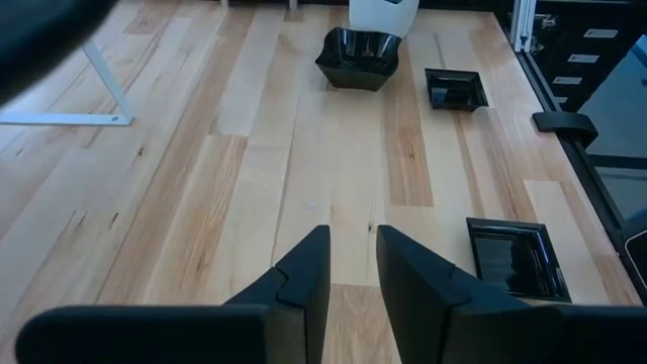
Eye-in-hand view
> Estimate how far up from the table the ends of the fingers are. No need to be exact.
14 centimetres
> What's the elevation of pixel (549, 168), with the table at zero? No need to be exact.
0 centimetres
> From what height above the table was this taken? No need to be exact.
24 centimetres
